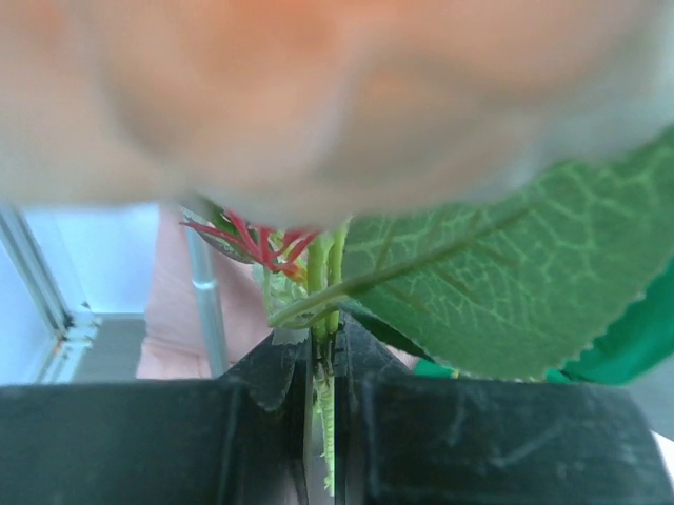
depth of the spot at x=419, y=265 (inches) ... 4.0
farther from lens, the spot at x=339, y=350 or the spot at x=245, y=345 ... spot at x=245, y=345
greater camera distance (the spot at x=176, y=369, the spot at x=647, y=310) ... spot at x=176, y=369
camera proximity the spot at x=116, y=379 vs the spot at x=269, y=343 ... spot at x=269, y=343
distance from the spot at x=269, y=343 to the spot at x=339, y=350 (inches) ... 0.7
